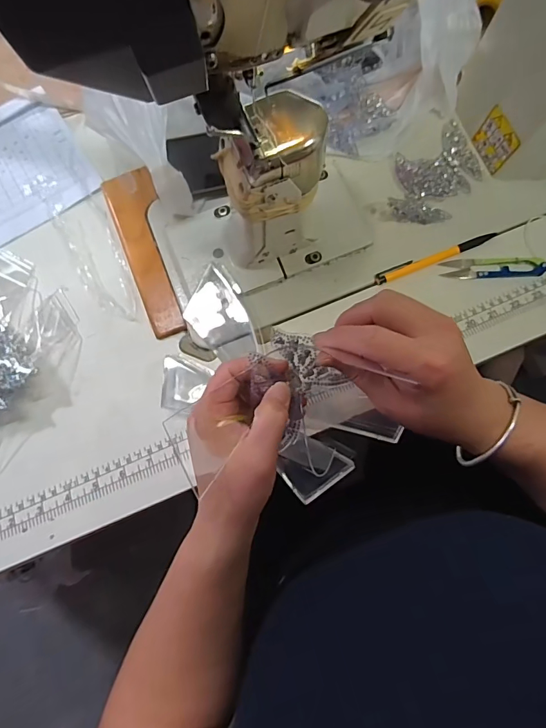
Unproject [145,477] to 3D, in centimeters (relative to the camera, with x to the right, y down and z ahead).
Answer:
(-11.5, 9.8, 40.0)

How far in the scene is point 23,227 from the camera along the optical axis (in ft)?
1.55

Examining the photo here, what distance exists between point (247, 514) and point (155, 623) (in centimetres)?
11.3

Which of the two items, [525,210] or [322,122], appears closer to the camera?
[322,122]

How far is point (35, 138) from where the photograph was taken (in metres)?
0.50

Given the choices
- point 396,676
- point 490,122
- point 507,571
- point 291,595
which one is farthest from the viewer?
point 490,122

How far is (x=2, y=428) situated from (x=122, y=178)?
275mm

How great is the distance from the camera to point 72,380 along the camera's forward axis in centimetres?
42.6

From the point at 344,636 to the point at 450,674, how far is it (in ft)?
0.20

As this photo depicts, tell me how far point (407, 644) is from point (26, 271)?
47.6cm

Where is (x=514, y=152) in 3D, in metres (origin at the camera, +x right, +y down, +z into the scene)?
(0.243, -0.214, 0.385)

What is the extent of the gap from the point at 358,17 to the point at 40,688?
141.5cm

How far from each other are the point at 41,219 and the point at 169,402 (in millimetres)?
276

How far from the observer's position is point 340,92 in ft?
1.42

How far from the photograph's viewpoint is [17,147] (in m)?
0.50

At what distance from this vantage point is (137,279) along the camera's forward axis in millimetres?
436

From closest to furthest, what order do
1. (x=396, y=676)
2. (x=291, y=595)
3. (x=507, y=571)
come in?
(x=396, y=676)
(x=507, y=571)
(x=291, y=595)

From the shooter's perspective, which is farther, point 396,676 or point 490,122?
point 490,122

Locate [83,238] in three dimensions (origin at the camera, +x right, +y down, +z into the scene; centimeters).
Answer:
(-21.3, -14.5, 46.0)

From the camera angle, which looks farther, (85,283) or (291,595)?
(85,283)

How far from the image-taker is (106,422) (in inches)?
16.27

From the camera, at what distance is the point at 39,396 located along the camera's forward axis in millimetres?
424

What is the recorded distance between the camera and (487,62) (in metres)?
0.36
